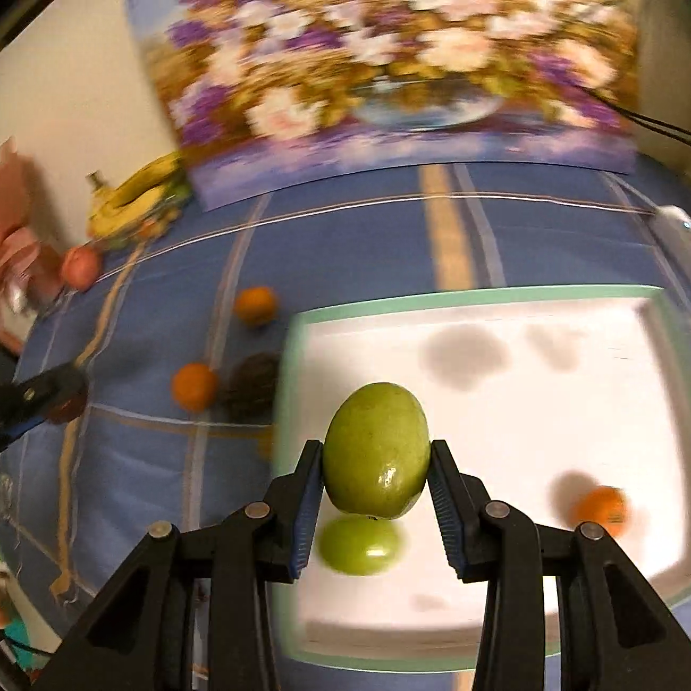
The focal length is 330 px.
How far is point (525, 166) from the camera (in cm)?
29.9
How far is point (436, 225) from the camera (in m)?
0.267
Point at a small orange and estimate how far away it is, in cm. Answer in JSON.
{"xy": [195, 382], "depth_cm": 22.0}
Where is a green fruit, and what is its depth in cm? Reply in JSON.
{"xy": [375, 442], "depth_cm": 9.9}
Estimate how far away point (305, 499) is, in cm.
8.6
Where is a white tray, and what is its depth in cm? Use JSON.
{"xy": [553, 392], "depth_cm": 19.2}
